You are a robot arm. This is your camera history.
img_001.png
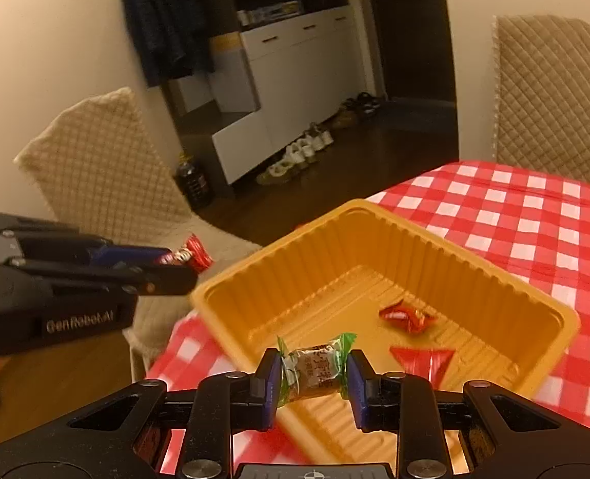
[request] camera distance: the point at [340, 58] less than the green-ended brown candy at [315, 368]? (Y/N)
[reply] N
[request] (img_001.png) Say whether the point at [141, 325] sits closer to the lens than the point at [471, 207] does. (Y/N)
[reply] N
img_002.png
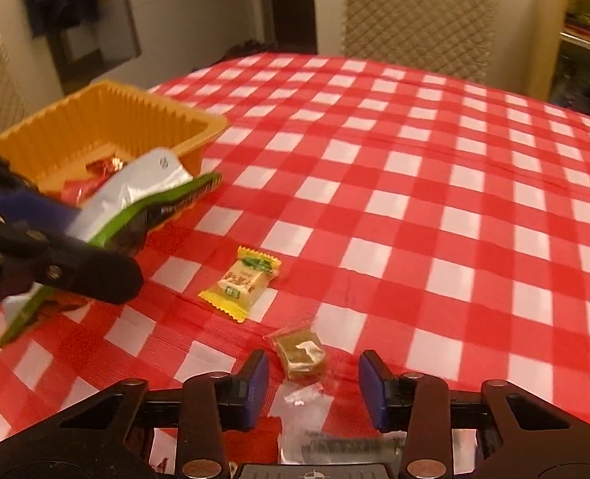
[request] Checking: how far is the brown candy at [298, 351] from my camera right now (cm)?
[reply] 17.7 cm
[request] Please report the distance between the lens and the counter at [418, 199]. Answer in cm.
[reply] 27.2 cm
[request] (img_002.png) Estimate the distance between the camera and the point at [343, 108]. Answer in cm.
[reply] 38.7 cm
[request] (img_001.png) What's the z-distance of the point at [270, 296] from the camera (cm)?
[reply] 37.7 cm
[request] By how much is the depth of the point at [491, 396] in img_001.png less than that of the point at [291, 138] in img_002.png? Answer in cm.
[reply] 26.9 cm
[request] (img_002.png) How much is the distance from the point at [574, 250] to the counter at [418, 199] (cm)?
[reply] 12.5 cm
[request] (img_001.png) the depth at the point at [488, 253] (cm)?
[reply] 38.5 cm
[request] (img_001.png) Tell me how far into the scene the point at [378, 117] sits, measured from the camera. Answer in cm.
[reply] 282.1 cm
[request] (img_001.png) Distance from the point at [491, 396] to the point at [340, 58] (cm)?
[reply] 294.1 cm
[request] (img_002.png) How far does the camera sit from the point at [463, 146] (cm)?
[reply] 32.1 cm
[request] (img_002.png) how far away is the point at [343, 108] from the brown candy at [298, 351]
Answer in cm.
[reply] 28.8 cm
